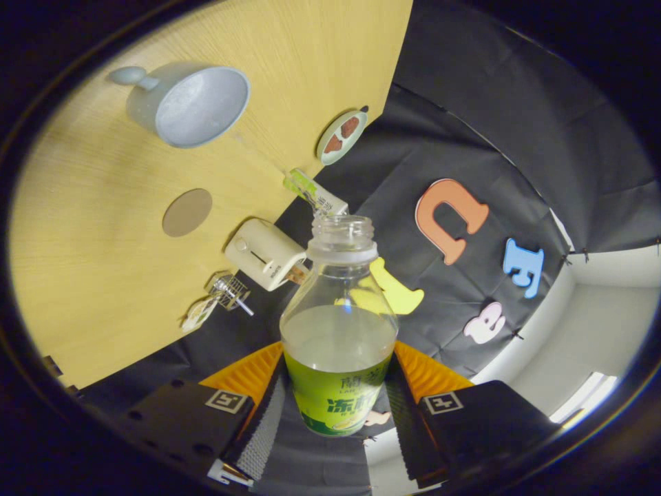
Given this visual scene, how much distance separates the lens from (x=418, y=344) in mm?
849

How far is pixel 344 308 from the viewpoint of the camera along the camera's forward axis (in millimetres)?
95

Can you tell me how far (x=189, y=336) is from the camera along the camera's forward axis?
0.816 metres

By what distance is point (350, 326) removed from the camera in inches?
3.64

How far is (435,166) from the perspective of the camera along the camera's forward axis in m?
0.727

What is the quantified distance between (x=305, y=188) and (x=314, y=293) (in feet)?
1.532

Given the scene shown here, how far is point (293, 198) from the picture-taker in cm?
75.0

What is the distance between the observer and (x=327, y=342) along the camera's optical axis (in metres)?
0.091

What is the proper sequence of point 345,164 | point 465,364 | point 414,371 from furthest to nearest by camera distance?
point 465,364
point 345,164
point 414,371

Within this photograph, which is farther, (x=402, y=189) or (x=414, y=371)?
(x=402, y=189)

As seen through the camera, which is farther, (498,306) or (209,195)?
(498,306)

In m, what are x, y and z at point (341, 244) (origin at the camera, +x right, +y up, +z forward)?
(0.005, 0.002, 0.098)

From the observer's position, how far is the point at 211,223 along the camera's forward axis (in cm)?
47.0

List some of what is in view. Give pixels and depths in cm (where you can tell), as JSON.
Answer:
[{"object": "green-and-white tube", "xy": [314, 193], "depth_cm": 52.0}, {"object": "wooden table", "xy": [100, 227]}, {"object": "bottle", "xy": [338, 323], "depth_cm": 9.3}, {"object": "cup", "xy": [189, 102]}, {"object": "coaster", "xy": [187, 212], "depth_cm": 36.2}, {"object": "square marker tag", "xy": [228, 400], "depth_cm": 5.8}]

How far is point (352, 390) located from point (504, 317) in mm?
1199

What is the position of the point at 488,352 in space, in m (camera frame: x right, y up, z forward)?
(0.871, -0.664, 0.856)

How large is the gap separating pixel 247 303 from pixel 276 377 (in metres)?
0.795

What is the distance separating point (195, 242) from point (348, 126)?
0.567 meters
